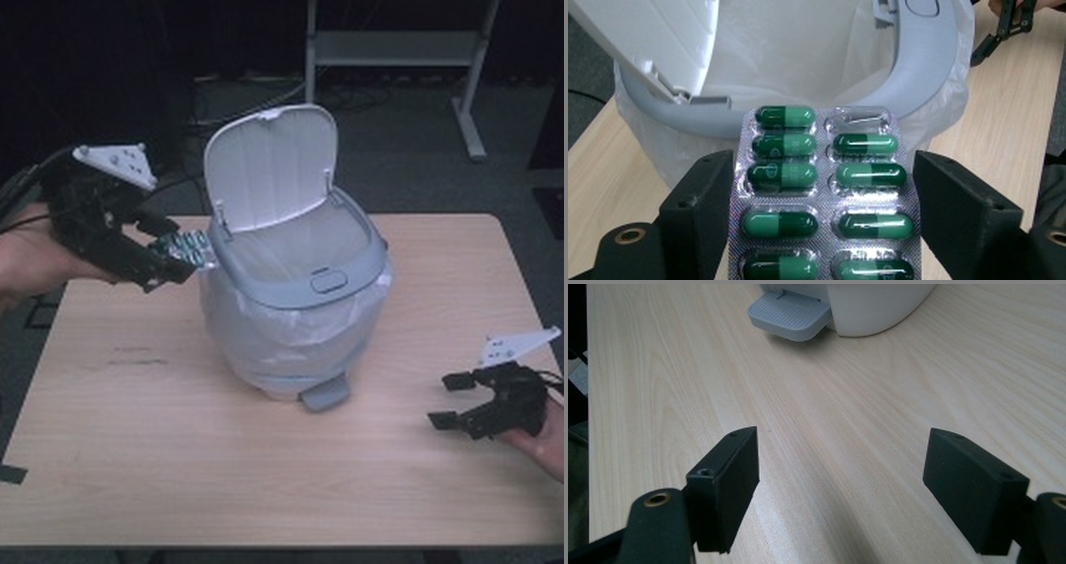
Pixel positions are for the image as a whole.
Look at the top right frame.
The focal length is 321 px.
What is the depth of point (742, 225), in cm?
8.2
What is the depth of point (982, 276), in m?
0.070
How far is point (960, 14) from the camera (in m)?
0.218
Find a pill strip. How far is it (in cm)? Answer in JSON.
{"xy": [822, 211], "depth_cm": 8.5}
